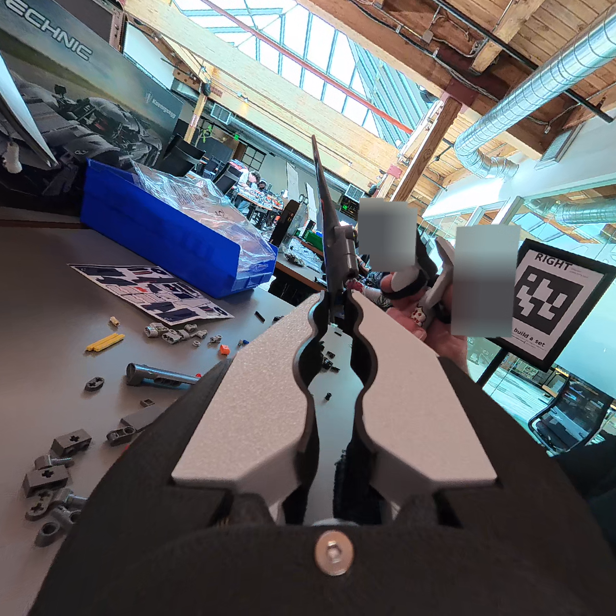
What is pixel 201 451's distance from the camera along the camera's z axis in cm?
6.9

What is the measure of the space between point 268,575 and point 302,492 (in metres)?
0.239

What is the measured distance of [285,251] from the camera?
6.836 ft

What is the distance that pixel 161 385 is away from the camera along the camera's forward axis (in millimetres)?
299

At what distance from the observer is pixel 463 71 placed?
11.979 ft

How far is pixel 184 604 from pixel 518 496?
0.187ft

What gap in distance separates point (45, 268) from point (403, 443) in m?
0.461

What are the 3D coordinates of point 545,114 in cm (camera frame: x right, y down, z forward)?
(279.8, -222.2, 367.9)

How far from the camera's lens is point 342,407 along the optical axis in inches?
16.76

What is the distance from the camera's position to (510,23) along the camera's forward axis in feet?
9.175

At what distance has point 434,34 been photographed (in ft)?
11.918

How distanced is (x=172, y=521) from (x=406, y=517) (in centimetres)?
4.1

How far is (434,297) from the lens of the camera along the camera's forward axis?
1.086 feet

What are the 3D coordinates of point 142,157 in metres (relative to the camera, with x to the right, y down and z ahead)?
(-0.303, -0.277, 0.667)

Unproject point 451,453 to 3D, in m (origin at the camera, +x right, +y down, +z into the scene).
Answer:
(0.030, 0.031, 0.063)

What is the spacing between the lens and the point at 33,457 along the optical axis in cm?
19.6

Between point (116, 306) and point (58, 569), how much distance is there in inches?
15.25

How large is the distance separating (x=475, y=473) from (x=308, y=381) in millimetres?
56
